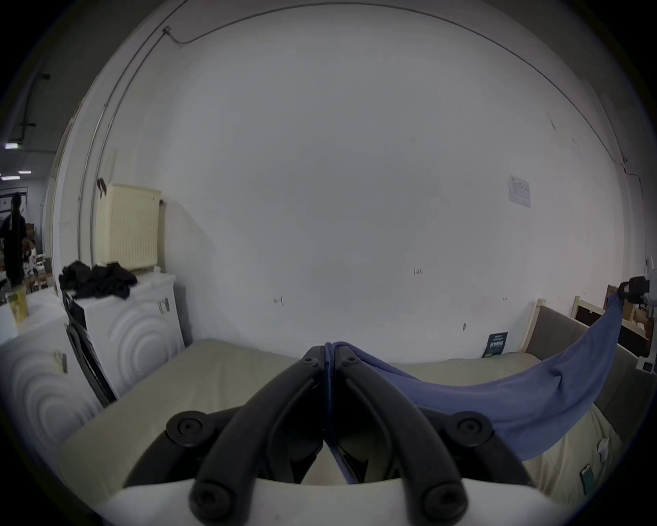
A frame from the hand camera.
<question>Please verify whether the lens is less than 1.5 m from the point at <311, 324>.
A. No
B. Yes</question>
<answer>B</answer>
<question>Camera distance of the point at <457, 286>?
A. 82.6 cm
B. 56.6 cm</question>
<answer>A</answer>
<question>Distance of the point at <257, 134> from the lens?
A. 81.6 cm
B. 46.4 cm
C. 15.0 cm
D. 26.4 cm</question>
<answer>A</answer>
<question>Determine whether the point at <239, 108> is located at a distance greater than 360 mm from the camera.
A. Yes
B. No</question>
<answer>A</answer>
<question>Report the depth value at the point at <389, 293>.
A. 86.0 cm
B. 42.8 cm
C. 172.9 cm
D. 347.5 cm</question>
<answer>A</answer>
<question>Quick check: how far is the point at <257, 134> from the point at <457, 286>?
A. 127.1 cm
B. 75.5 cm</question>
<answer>A</answer>
